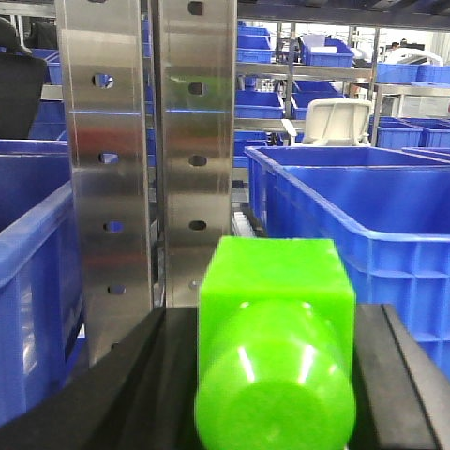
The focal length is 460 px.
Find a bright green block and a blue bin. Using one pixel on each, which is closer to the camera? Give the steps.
Bright green block: pixel (276, 347), depth ≈ 7.9 cm
Blue bin: pixel (417, 225), depth ≈ 78.3 cm
Depths: 7.9 < 78.3
Closer: bright green block
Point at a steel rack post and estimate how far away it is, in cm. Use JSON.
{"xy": [141, 150], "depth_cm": 29.9}
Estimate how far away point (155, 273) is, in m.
0.34
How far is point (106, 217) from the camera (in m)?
0.31
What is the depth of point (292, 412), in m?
0.08
